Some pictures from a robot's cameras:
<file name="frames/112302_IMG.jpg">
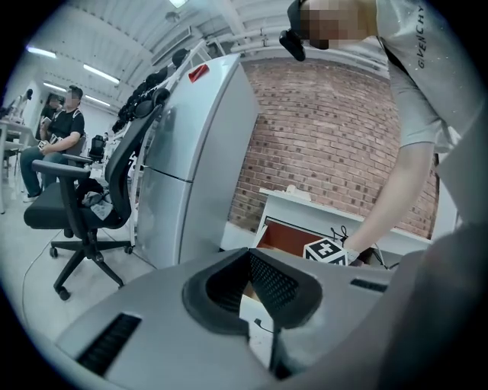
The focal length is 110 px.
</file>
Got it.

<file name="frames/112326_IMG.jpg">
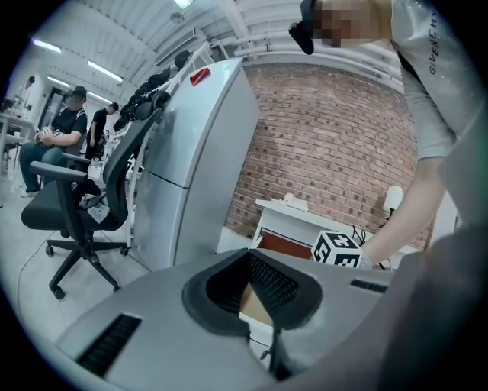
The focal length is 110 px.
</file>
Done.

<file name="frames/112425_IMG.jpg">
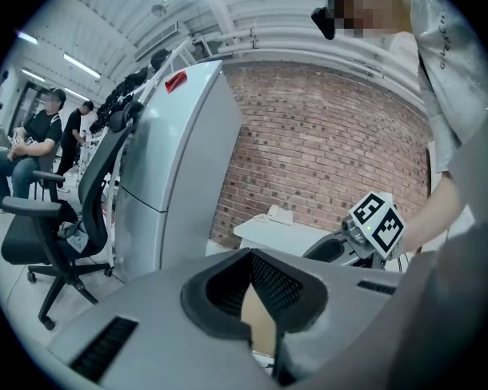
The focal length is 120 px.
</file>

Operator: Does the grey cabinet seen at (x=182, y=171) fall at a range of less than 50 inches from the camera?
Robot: yes
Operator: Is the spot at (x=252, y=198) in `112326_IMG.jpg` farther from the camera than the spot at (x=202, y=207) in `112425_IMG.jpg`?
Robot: yes
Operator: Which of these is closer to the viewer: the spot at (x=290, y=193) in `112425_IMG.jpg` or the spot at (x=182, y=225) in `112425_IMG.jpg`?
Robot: the spot at (x=182, y=225) in `112425_IMG.jpg`
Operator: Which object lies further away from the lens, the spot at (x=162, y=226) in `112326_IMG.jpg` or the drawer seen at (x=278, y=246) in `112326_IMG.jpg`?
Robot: the spot at (x=162, y=226) in `112326_IMG.jpg`
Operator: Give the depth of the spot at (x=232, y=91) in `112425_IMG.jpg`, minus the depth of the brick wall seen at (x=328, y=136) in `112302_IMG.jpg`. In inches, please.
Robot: 12 inches
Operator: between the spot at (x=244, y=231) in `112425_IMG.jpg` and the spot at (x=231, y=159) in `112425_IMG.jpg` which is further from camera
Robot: the spot at (x=231, y=159) in `112425_IMG.jpg`
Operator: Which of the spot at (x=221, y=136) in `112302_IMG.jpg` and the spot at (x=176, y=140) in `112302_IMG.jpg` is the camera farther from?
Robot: the spot at (x=221, y=136) in `112302_IMG.jpg`
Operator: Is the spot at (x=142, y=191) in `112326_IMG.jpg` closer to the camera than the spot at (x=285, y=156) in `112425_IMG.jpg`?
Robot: yes
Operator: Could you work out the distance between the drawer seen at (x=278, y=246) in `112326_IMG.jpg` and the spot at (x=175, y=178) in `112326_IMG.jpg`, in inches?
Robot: 21 inches
